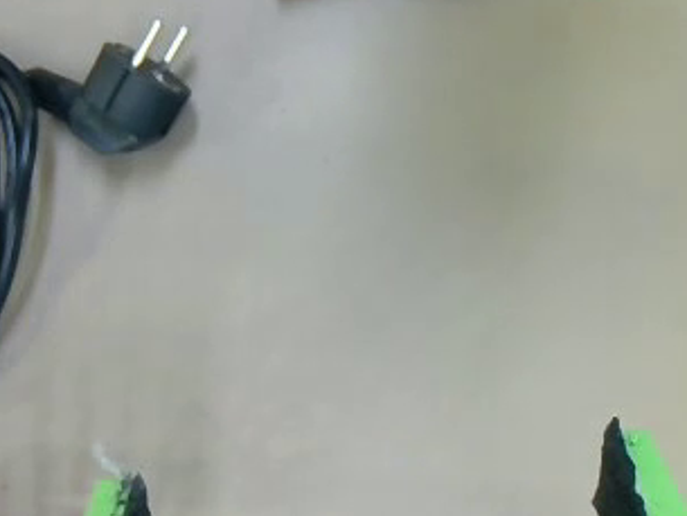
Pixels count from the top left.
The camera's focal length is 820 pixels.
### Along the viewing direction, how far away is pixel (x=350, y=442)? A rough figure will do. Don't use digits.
thirty centimetres

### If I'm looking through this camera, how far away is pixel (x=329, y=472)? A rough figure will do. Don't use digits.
twenty-nine centimetres

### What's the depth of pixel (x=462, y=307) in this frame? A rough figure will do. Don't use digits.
thirty centimetres

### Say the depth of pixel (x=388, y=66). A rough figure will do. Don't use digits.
thirty-one centimetres

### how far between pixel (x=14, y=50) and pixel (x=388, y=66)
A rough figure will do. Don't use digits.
fifteen centimetres

